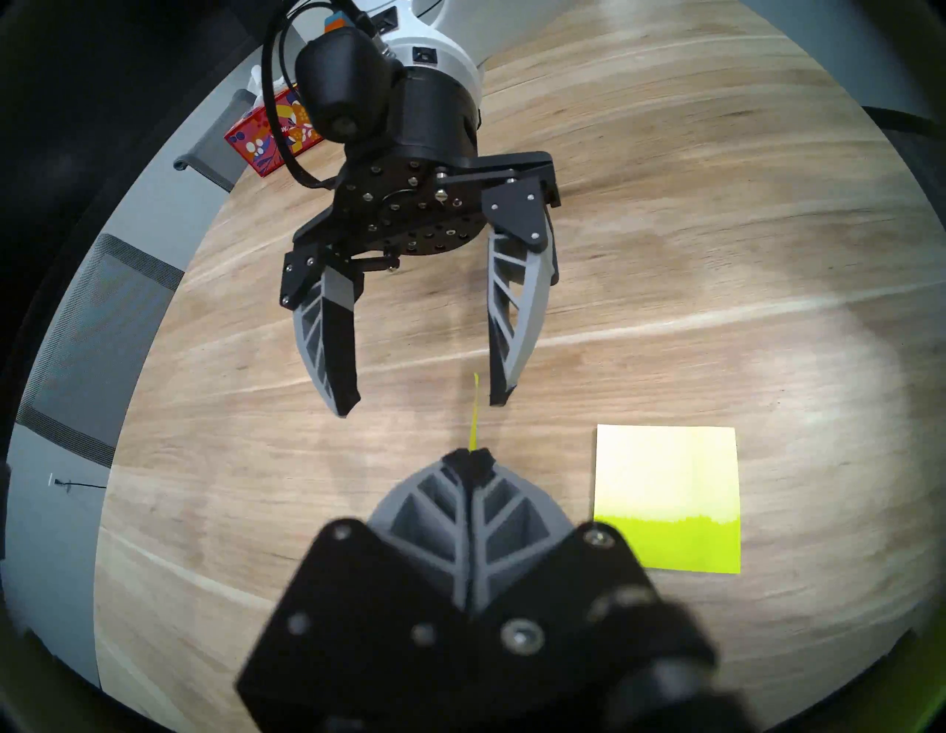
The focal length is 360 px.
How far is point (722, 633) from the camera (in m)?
0.146
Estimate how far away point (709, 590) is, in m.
0.159
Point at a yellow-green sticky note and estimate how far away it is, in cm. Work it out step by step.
Pixel: (665, 482)
Endpoints: (594, 497), (739, 500)
Apparent span = √((739 − 594)² + (500 − 497)²) = 145 px
Real span ≈ 7.6 cm
Distance from the camera = focal length × real span / apparent span = 360 × 7.6 / 145 = 18.9 cm
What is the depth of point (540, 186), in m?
0.146
